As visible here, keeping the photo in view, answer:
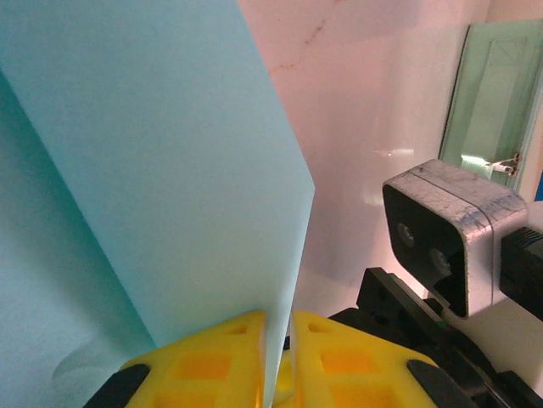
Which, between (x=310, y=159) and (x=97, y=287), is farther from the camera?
(x=310, y=159)

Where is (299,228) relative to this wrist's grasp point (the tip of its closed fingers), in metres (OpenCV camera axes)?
(0.006, -0.028, 0.001)

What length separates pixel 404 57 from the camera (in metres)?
0.228

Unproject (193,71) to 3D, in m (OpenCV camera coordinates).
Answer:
(-0.017, -0.028, 0.070)

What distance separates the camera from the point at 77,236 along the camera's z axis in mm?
70

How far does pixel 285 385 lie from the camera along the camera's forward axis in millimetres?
134

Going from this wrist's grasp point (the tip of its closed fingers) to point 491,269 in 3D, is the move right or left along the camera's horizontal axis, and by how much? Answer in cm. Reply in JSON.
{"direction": "right", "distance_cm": 6.6}

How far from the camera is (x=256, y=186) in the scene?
85mm

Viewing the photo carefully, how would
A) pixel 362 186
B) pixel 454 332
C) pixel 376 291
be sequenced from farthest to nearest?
1. pixel 362 186
2. pixel 376 291
3. pixel 454 332

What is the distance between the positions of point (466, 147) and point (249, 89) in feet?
1.316

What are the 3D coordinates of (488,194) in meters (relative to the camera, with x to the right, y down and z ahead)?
(0.068, -0.003, 0.104)

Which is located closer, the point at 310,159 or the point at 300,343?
the point at 300,343

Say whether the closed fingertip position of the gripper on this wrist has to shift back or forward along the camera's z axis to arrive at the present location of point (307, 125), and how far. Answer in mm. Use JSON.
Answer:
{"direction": "forward", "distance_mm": 47}

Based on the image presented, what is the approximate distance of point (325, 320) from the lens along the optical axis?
83 mm

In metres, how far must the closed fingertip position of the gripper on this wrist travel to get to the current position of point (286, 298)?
0.008

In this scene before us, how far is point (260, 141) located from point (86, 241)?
0.046 meters

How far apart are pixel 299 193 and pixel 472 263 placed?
57 mm

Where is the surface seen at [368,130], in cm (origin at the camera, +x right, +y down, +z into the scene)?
(5.8, -4.4, 20.1)

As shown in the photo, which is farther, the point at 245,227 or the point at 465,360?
the point at 465,360

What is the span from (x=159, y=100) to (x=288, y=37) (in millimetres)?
69

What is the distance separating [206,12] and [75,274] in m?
0.062

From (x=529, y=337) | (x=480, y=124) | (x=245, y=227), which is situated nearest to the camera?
(x=245, y=227)

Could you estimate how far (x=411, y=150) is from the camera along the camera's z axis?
301 millimetres

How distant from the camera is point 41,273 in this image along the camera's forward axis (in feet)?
0.216

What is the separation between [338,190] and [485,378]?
0.339 ft

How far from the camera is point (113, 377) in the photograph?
0.194ft

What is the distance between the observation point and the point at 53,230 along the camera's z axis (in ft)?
0.216
